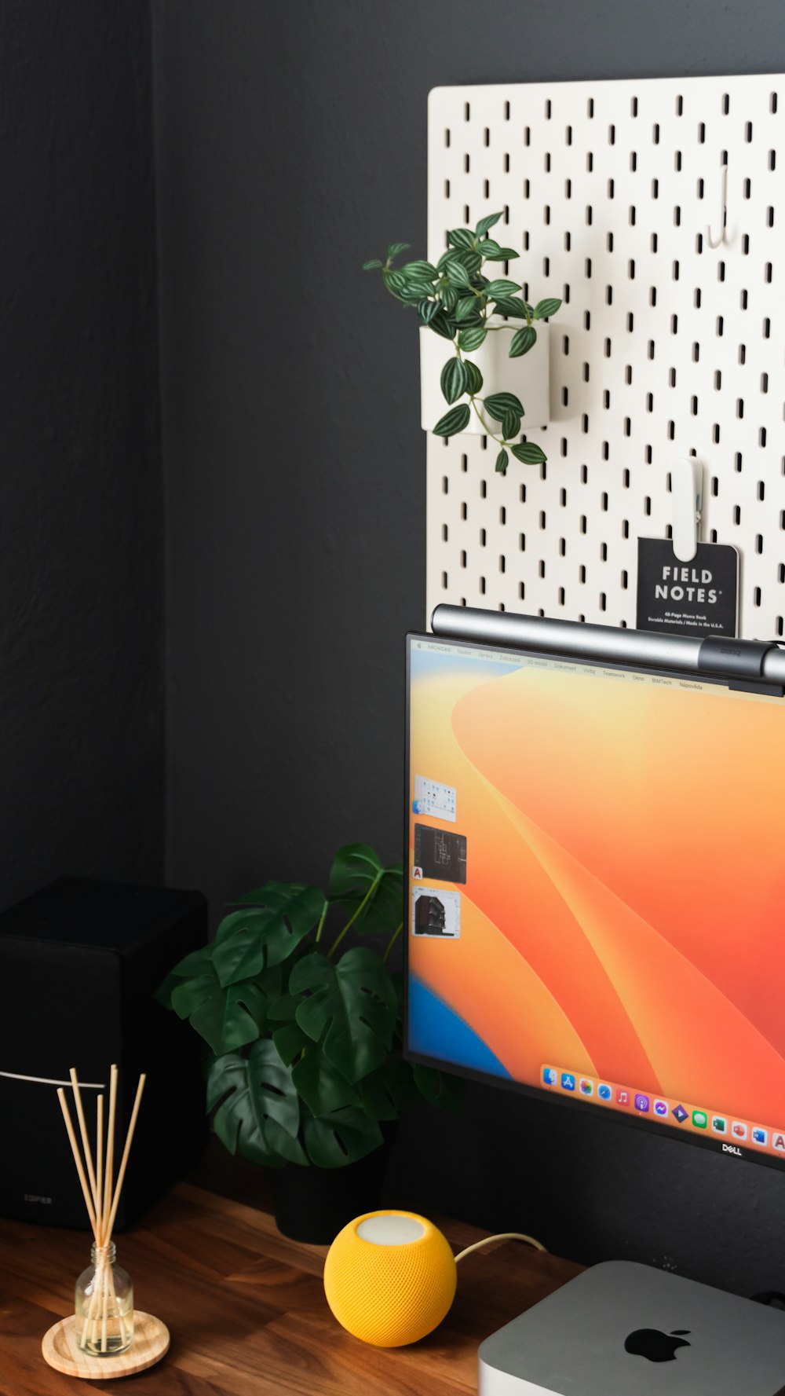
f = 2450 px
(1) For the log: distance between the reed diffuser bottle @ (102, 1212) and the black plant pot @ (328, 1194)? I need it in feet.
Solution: 0.7
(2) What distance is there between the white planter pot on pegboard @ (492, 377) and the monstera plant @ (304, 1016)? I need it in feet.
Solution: 1.7
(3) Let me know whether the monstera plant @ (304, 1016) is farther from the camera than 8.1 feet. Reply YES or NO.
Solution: NO.
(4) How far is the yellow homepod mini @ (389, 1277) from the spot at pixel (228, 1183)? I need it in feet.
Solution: 1.1
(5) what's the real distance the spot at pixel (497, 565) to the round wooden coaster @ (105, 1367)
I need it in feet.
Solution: 2.3
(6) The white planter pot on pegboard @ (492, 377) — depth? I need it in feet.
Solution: 6.2
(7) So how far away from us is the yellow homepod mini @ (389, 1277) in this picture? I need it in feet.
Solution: 6.0
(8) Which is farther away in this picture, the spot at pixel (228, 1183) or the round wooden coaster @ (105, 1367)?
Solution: spot at pixel (228, 1183)
